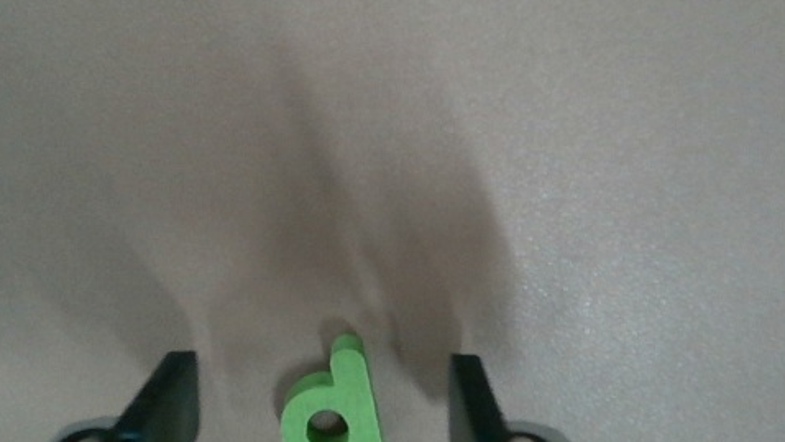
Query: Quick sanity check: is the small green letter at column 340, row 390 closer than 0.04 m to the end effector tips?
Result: yes
